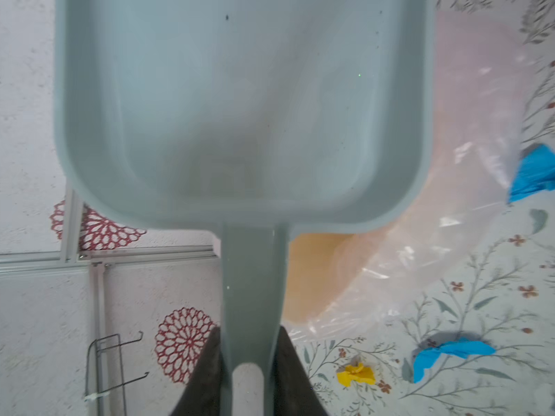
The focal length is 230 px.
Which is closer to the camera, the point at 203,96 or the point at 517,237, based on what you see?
the point at 203,96

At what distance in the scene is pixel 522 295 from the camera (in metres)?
0.316

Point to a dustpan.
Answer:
[240, 107]

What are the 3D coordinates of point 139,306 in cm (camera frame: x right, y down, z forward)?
(-34.9, 23.2, 54.8)

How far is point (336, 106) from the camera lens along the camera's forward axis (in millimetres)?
109

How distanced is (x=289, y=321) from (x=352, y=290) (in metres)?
0.070

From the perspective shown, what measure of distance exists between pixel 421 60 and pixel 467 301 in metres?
0.362

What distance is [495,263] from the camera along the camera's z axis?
1.089 feet

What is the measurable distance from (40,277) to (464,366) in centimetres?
78.2

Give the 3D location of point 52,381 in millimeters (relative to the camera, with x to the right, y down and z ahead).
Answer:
(-404, 294, 370)

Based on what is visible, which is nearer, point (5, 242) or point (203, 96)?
point (203, 96)

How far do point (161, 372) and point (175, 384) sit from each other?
0.039 m

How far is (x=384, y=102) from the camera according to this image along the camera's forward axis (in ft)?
0.355

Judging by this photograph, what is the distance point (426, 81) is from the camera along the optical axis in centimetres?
9.1

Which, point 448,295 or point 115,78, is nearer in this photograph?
point 115,78

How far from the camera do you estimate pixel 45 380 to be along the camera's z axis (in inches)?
14.36

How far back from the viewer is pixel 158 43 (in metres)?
0.087

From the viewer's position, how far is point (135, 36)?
8.3cm
